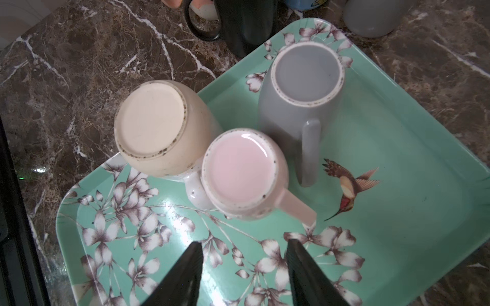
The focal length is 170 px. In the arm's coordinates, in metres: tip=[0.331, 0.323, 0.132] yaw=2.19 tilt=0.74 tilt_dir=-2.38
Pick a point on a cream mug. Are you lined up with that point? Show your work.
Cream mug: at (151, 124)
Going straight down, the gripper lands at: (256, 224)
Gap right in the image: about -0.083 m
Gap up in the image: about 0.081 m
Image right, in the arm's axes = (cos(yaw), sin(yaw)) = (cos(2.19), sin(2.19)) = (-0.580, 0.814)
Image up, in the arm's axes = (-sin(yaw), cos(yaw)) = (-0.814, -0.580)
Move = gap right * image right + gap up * image up = -0.083 * (-0.580, 0.814) + 0.081 * (-0.814, -0.580) = (-0.018, -0.115) m
New position = tip + move = (0.331, 0.323) + (-0.018, -0.115) = (0.313, 0.208) m
Distance to move = sqrt((-0.018)^2 + (-0.115)^2) = 0.116 m
Lined up (within 0.02 m)? 0.116 >= 0.02, so no
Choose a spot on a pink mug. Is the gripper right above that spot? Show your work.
Pink mug: at (238, 172)
Going straight down, the gripper lands at: (256, 224)
Gap right in the image: about -0.007 m
Gap up in the image: about 0.042 m
Image right, in the arm's axes = (cos(yaw), sin(yaw)) = (cos(2.19), sin(2.19)) = (-0.580, 0.814)
Image up, in the arm's axes = (-sin(yaw), cos(yaw)) = (-0.814, -0.580)
Move = gap right * image right + gap up * image up = -0.007 * (-0.580, 0.814) + 0.042 * (-0.814, -0.580) = (-0.030, -0.030) m
New position = tip + move = (0.331, 0.323) + (-0.030, -0.030) = (0.301, 0.293) m
Distance to move = sqrt((-0.030)^2 + (-0.030)^2) = 0.042 m
Lined up (within 0.02 m)? 0.042 >= 0.02, so no
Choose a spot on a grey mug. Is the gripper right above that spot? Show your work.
Grey mug: at (304, 76)
Going straight down, the gripper lands at: (256, 224)
Gap right in the image: about 0.041 m
Gap up in the image: about 0.108 m
Image right, in the arm's axes = (cos(yaw), sin(yaw)) = (cos(2.19), sin(2.19)) = (-0.580, 0.814)
Image up, in the arm's axes = (-sin(yaw), cos(yaw)) = (-0.814, -0.580)
Move = gap right * image right + gap up * image up = 0.041 * (-0.580, 0.814) + 0.108 * (-0.814, -0.580) = (-0.112, -0.029) m
New position = tip + move = (0.331, 0.323) + (-0.112, -0.029) = (0.219, 0.294) m
Distance to move = sqrt((-0.112)^2 + (-0.029)^2) = 0.116 m
Lined up (within 0.02 m)? 0.116 >= 0.02, so no
